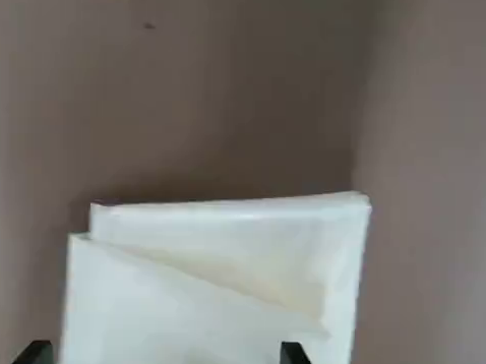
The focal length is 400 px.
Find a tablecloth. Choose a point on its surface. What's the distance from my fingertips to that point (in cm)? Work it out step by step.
Where the fingertips would meet: at (169, 348), depth ≈ 15.6 cm
Tablecloth: at (208, 307), depth ≈ 20.8 cm
Forward = object depth − fingertip depth = 20.8 − 15.6 = 5.2 cm
Right of the fingertips ≈ 1.8 cm
Down from the fingertips ≈ -0.5 cm
Total distance = √(forward² + right² + down²) = √(5.2² + 1.8² + (-0.5)²) = 5.5 cm
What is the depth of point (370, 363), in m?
0.339
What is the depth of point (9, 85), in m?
0.215
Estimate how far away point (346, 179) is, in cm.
27.8
